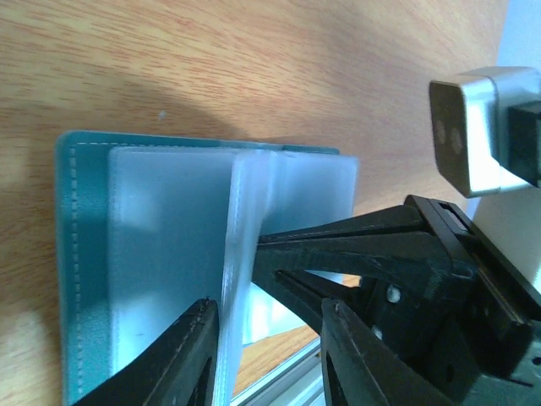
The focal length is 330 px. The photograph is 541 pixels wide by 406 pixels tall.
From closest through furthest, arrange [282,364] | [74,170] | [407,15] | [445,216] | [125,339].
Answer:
1. [74,170]
2. [125,339]
3. [445,216]
4. [282,364]
5. [407,15]

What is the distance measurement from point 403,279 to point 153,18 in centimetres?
12.1

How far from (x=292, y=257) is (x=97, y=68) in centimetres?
9.4

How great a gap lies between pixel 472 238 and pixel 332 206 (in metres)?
0.07

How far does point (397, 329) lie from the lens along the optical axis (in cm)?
12.2

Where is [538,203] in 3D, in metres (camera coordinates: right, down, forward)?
(0.090, 0.001, 0.108)

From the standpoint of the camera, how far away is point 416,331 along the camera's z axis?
11.9 centimetres

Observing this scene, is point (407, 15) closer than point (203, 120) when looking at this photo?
No

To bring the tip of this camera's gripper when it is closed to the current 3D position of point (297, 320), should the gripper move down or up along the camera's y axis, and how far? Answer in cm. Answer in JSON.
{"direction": "down", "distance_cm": 3.3}

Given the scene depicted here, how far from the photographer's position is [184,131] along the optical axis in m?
0.12

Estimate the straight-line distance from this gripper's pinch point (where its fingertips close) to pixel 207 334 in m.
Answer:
0.02

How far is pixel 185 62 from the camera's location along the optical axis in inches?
4.61

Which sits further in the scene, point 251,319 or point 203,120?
point 251,319

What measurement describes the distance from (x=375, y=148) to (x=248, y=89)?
0.464 feet

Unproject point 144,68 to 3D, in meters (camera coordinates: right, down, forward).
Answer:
(-0.040, -0.043, 0.107)

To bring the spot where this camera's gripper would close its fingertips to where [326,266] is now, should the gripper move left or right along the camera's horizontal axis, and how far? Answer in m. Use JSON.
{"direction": "right", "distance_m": 0.022}

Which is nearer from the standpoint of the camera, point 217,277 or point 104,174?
point 104,174

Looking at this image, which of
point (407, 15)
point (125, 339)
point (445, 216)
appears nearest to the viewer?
point (125, 339)

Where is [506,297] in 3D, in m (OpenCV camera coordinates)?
(0.077, 0.031, 0.105)

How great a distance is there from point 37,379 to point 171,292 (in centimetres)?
4.6

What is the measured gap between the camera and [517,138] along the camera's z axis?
0.10 meters

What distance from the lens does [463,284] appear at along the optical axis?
4.30 inches

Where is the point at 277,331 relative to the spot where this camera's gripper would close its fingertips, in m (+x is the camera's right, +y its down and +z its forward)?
(0.005, 0.036, 0.080)

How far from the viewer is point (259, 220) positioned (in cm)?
14.2

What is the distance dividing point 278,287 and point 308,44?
121 mm

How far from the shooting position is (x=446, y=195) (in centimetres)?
46.3

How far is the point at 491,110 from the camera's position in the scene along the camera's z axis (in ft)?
0.34
